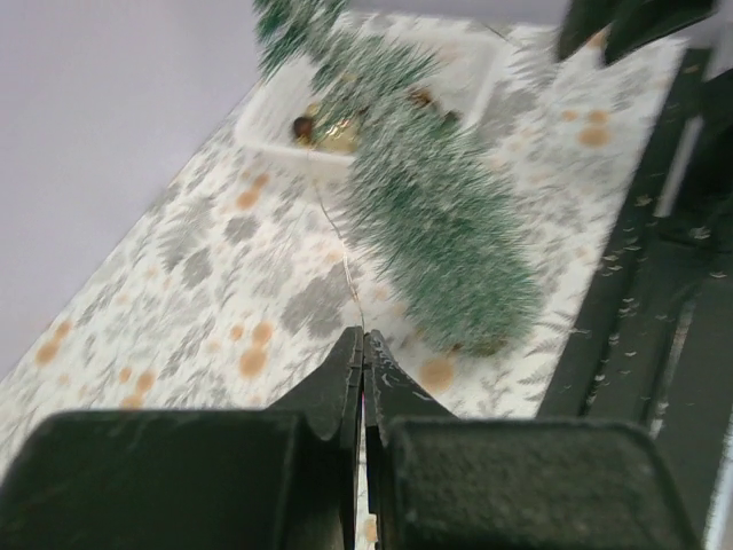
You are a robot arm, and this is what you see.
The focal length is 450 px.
Question: How much larger is the depth of pixel (157, 204) than that of pixel (700, 69), in millimeters? Digits only.
Answer: 142

Question: Quick check: how far is pixel (206, 432) from pixel (140, 515), in millimeters? Digits only.
Answer: 7

Question: What's the distance from my viewpoint to pixel (126, 299), in millimeters? Digits only.
Answer: 692

Question: Pixel (50, 238) farther than pixel (435, 317) by, in millimeters? Digits only.
Answer: 260

Question: How much distance separates the camera from pixel (206, 432), in millimeters? Digits only.
Answer: 33

Question: depth from camera for pixel (140, 515)
Give it in millimeters. Digits only.
Answer: 30

Question: How far is pixel (700, 69) located from pixel (435, 317), in millimeters? Digits only.
Answer: 591

